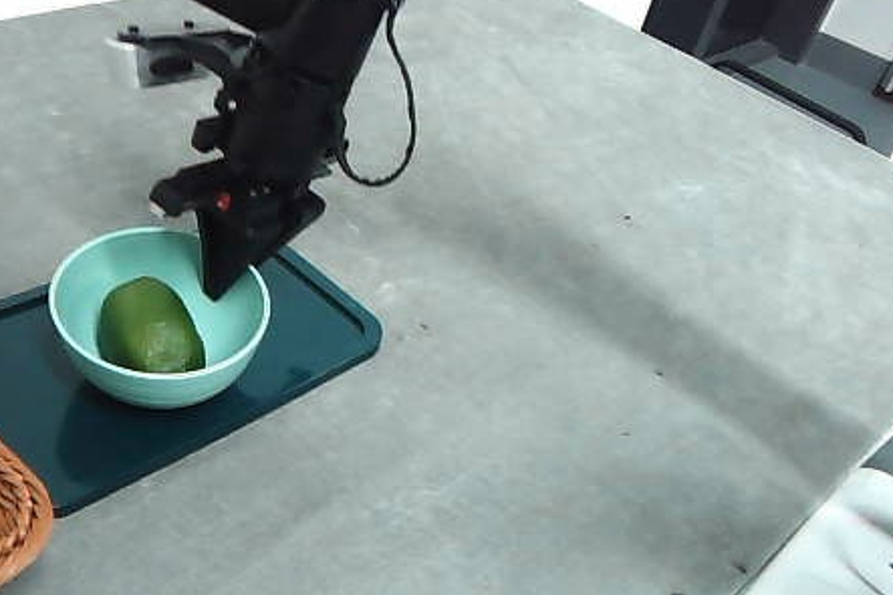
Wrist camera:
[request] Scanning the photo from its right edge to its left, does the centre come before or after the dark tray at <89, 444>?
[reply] before
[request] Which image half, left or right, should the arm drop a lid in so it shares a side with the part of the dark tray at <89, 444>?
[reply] left
